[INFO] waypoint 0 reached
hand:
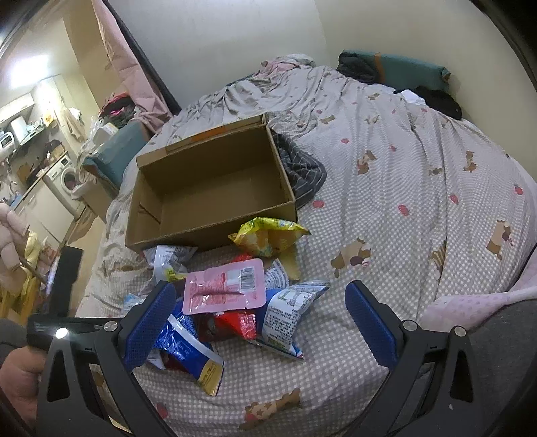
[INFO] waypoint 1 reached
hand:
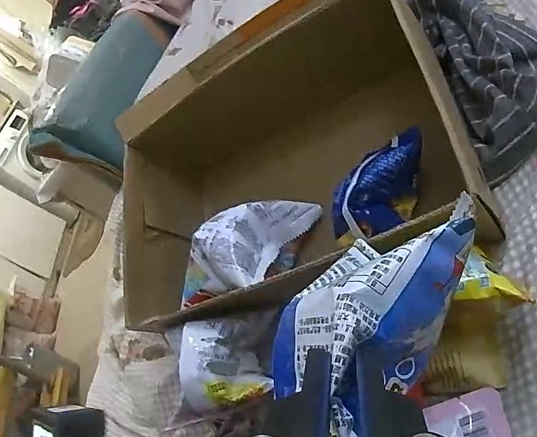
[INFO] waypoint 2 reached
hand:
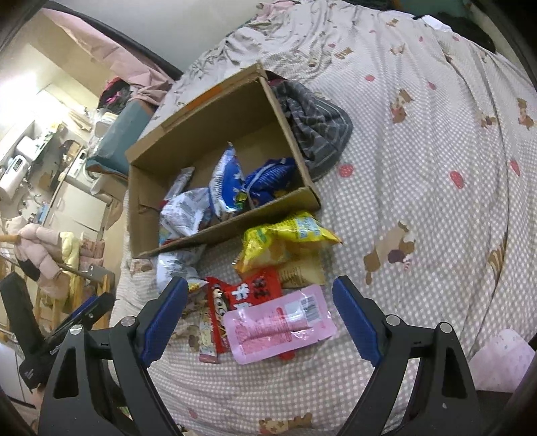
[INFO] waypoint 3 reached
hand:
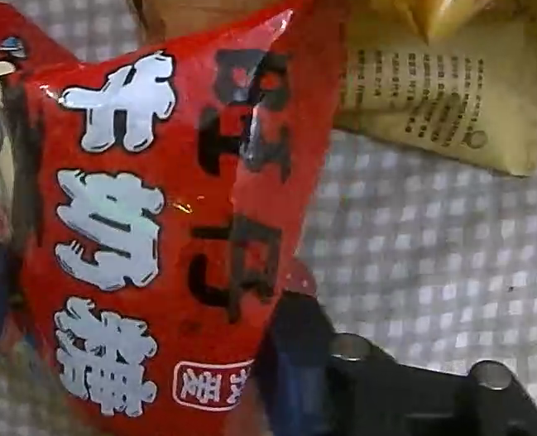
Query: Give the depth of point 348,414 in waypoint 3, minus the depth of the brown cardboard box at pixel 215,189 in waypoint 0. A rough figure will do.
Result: -14in
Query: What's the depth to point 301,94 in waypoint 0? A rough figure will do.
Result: 34in
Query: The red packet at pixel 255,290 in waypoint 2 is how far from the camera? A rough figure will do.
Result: 8in
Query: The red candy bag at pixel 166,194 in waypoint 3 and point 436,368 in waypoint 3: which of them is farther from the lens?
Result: point 436,368 in waypoint 3
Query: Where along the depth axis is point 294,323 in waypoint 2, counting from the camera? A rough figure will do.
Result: 7in
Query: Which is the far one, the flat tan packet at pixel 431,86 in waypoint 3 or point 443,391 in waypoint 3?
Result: the flat tan packet at pixel 431,86 in waypoint 3
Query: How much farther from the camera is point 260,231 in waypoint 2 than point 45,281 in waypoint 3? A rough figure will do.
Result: 4in
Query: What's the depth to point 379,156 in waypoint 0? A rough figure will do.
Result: 15in
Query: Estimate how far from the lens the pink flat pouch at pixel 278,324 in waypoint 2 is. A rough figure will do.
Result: 7in
